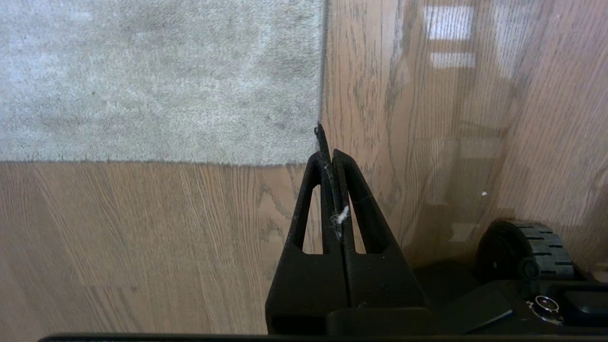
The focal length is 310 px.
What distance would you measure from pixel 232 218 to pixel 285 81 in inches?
10.35

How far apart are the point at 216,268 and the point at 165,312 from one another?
0.606 feet

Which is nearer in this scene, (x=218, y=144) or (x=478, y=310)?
(x=478, y=310)

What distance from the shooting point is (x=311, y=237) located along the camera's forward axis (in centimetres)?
56.5

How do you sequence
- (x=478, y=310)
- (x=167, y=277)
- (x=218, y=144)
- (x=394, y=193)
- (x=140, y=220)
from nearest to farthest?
(x=478, y=310) → (x=218, y=144) → (x=394, y=193) → (x=140, y=220) → (x=167, y=277)

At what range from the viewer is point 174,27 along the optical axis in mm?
411

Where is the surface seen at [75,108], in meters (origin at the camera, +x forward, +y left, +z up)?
(0.468, 0.350, 0.107)

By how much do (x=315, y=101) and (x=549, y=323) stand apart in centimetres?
38.2

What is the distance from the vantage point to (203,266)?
60.6 cm

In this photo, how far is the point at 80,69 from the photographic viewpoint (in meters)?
0.44

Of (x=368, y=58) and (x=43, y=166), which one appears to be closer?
(x=368, y=58)

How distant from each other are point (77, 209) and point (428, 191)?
0.63 metres

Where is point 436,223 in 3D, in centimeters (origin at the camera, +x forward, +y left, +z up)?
(54.5, -23.7, -8.1)

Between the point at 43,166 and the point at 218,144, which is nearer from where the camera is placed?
the point at 218,144

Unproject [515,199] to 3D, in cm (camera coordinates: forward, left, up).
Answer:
(51.9, -36.2, -3.8)

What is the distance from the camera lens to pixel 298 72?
16.78 inches

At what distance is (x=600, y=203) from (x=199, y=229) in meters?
0.70

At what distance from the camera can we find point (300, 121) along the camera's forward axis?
17.87 inches

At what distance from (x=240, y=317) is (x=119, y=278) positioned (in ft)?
0.86

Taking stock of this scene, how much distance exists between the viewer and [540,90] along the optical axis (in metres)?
0.44

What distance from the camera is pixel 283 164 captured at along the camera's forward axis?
0.48m

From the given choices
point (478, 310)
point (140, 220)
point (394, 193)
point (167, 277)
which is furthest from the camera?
point (167, 277)

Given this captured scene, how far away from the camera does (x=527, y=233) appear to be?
449mm
